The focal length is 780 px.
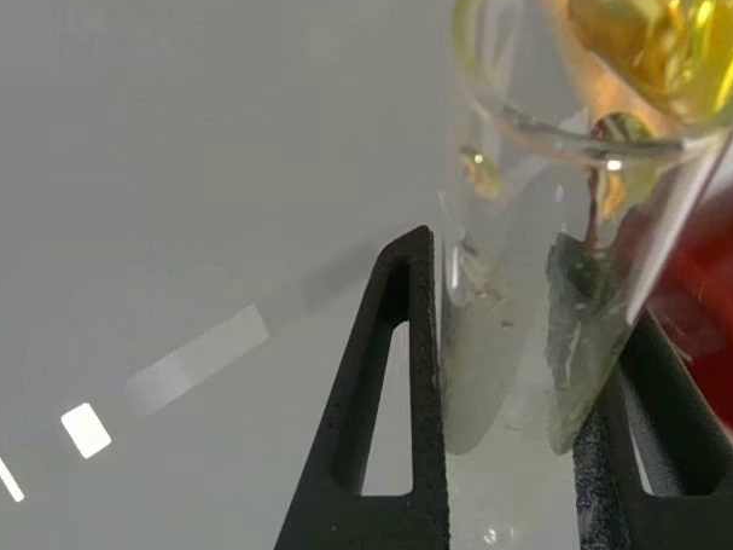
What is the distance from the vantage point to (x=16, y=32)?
15.15 inches

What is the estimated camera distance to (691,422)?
8.7cm

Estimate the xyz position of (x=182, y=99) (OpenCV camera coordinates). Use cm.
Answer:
(-9.0, -8.7, 39.6)

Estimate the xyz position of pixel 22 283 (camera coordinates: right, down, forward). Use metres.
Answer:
(-0.170, 0.004, 0.401)

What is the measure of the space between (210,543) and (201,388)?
87mm

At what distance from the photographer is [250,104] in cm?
39.9

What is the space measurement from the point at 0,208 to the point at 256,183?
0.124m

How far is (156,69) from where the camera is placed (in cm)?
39.2

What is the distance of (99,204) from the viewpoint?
399 millimetres

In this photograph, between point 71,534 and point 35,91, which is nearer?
point 35,91

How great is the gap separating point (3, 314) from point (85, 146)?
0.307 ft

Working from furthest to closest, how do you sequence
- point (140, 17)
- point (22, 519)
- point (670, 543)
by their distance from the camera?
1. point (22, 519)
2. point (140, 17)
3. point (670, 543)

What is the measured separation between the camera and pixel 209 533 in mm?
428

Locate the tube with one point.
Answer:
[531, 254]

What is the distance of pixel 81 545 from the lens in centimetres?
42.2

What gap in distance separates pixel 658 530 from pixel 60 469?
39.7cm

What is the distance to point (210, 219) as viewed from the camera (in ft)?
1.330

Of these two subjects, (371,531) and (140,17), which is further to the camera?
(140,17)
